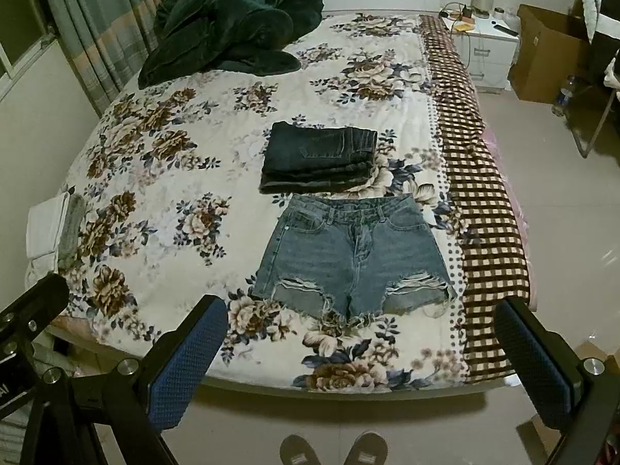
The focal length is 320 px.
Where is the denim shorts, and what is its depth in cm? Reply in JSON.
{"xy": [352, 259], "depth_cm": 80.1}
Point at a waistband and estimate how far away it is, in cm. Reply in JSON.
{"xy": [341, 210], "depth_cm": 88.5}
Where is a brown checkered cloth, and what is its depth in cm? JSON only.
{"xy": [490, 243], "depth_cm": 80.7}
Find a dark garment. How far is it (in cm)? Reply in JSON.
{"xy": [232, 21], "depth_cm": 120.6}
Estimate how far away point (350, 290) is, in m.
0.750
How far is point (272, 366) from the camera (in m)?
0.687
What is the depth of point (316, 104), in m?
1.179
